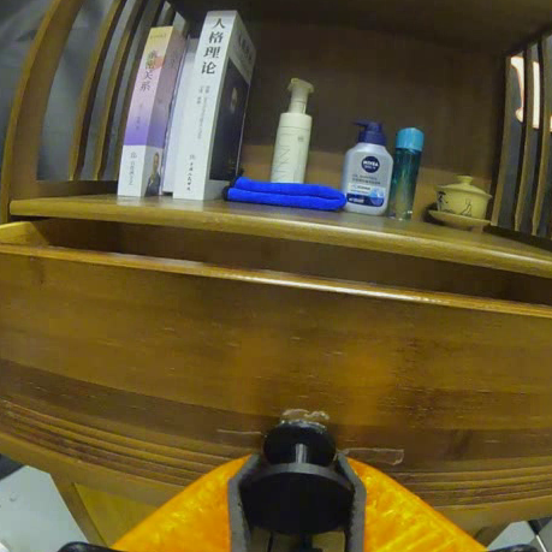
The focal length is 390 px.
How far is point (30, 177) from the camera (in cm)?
26.2
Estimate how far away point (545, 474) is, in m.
0.15
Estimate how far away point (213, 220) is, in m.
0.26
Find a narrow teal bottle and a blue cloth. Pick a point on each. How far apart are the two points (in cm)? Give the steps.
Narrow teal bottle: at (409, 137), depth ≈ 44.8 cm
Blue cloth: at (318, 197), depth ≈ 42.5 cm
Difference in the image plane ≈ 15.9 cm
Depth difference = 44.8 - 42.5 = 2.3 cm
Distance = sqrt(difference in the image plane^2 + depth difference^2) = sqrt(15.9^2 + 2.3^2) = 16.1 cm
